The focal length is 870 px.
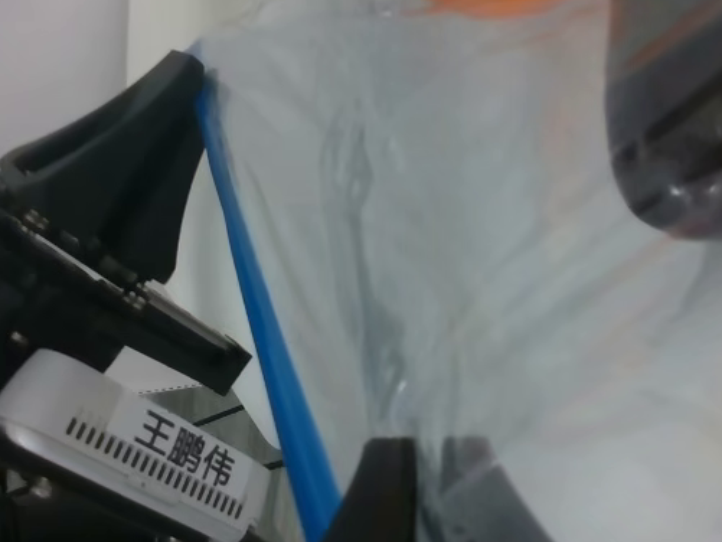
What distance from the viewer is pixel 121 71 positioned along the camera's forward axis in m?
0.919

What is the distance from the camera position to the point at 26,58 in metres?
0.884

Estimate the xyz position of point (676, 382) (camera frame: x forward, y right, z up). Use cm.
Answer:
(25.3, 9.3, -3.3)

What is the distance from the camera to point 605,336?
26.5 cm

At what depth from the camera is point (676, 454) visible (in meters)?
0.255

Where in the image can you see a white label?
(183, 453)

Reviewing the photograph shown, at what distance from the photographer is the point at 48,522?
596mm

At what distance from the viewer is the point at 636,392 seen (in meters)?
0.261

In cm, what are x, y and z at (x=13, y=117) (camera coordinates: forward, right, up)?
(91.3, -35.5, 15.7)

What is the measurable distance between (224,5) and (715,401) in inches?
19.08

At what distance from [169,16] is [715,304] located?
608 mm

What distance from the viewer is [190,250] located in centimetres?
72.3

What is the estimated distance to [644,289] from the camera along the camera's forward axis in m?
0.258
